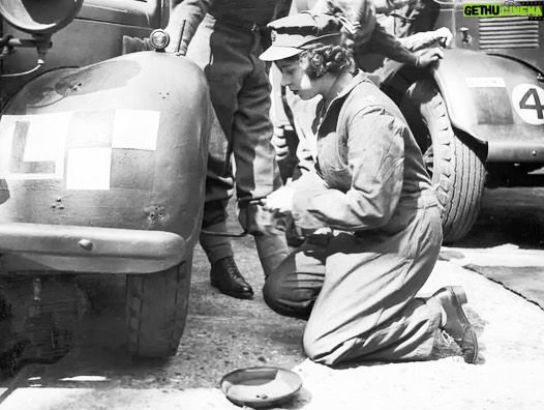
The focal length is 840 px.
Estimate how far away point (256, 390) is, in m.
2.735
